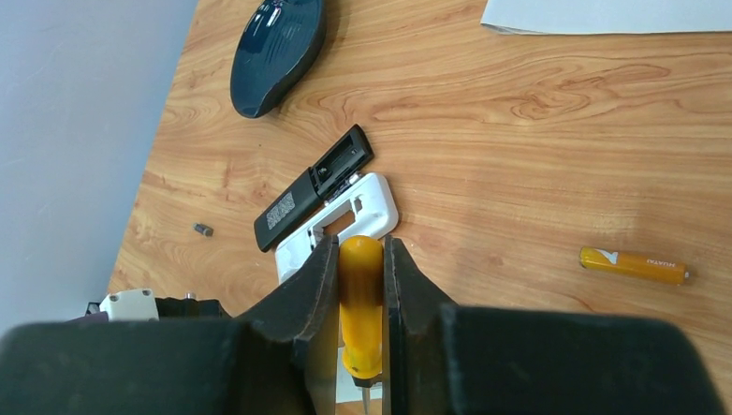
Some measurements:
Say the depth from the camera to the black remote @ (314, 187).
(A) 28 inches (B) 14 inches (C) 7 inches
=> B
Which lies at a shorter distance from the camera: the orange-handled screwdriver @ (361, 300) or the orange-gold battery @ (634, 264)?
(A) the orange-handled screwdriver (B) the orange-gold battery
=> A
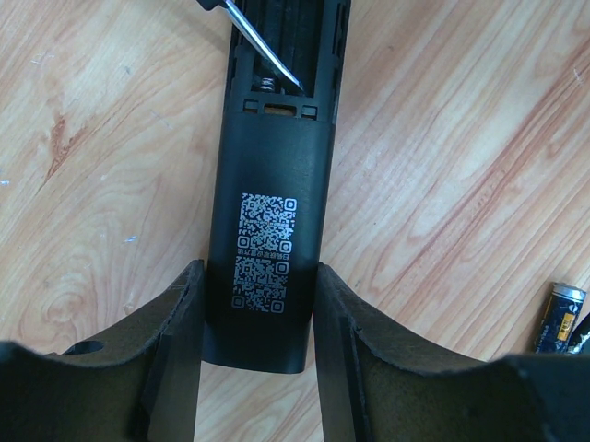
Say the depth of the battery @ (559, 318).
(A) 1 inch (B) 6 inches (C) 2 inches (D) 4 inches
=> B
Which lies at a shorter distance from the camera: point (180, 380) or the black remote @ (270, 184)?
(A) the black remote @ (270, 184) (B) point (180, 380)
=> B
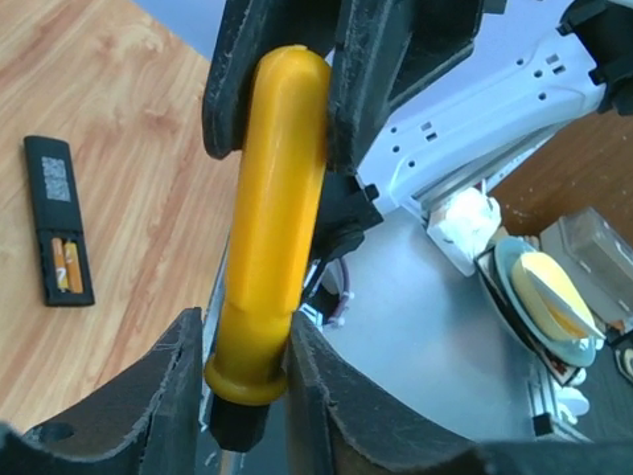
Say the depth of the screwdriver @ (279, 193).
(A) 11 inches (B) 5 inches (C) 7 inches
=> B
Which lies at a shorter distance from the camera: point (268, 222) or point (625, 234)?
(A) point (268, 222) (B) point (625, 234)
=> A
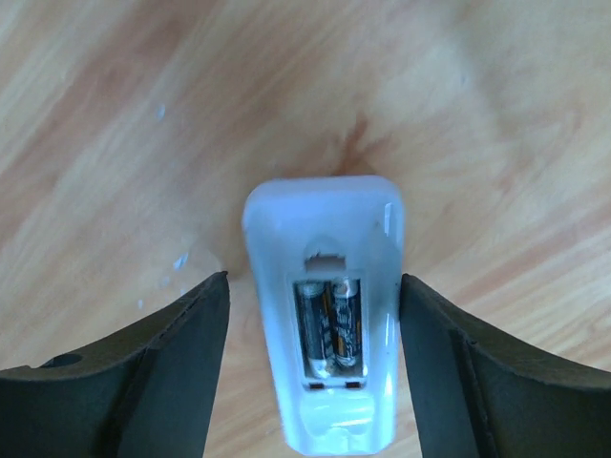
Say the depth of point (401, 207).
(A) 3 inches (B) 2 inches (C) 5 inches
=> C
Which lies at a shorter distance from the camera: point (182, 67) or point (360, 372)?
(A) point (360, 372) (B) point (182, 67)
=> B
